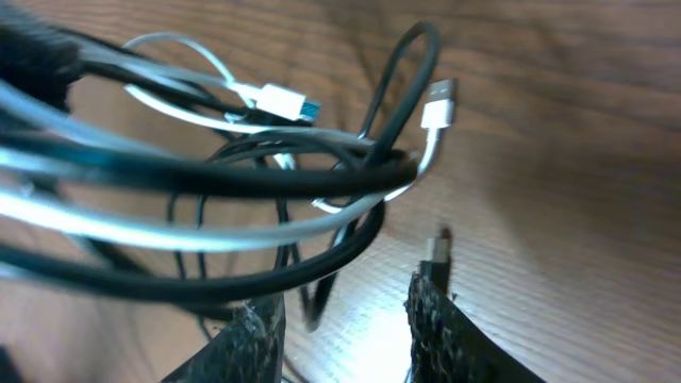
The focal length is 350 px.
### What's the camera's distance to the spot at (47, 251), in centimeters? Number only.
40.6

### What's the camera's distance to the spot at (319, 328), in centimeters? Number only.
21.0

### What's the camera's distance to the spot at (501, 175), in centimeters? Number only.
17.0

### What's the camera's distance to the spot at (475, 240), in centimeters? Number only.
17.2

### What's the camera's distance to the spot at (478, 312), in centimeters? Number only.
16.7

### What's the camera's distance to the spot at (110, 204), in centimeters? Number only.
35.0

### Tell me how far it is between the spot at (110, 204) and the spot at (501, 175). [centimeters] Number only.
36.2

